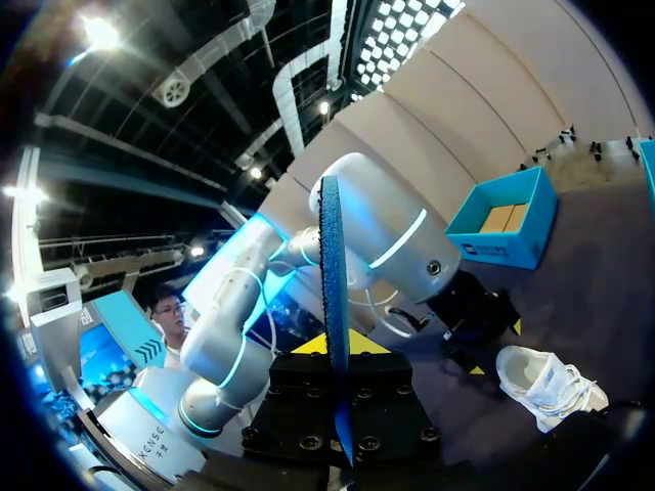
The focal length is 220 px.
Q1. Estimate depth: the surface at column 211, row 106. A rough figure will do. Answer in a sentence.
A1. It's roughly 311cm from the lens.

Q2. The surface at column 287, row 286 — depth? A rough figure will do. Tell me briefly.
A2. Roughly 213cm from the viewpoint.

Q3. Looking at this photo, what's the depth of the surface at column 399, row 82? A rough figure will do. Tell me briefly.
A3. Around 172cm.

